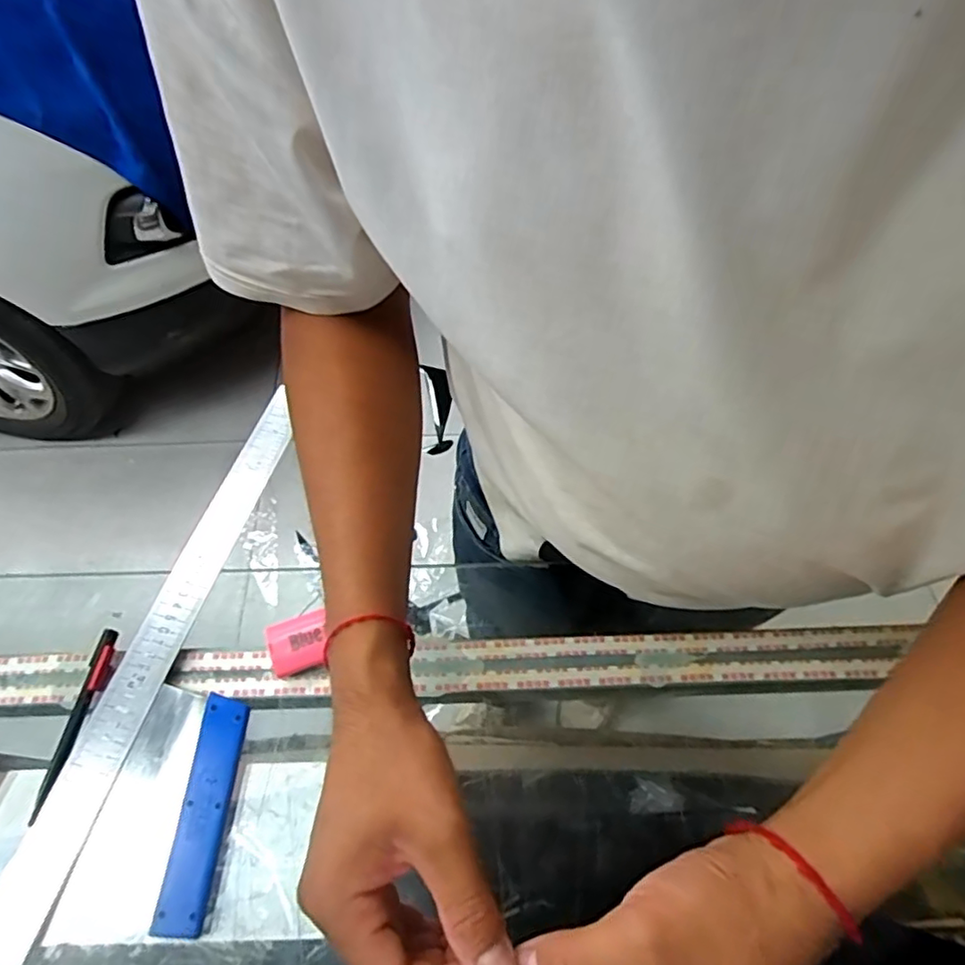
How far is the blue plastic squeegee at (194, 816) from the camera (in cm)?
40.0
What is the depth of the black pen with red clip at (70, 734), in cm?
42.7
